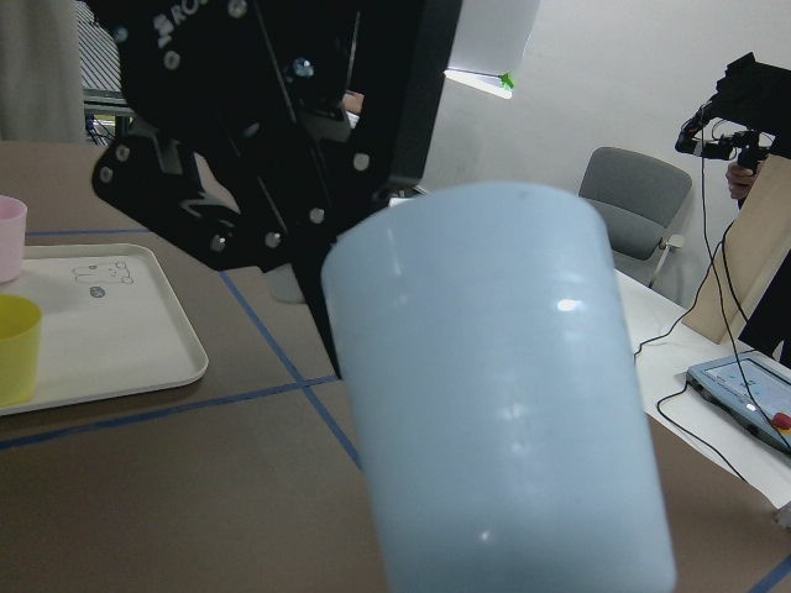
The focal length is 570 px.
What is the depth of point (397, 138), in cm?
16.3
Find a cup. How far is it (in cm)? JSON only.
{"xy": [20, 314], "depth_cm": 51.6}
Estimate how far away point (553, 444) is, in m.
0.121
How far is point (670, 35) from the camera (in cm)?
249.8
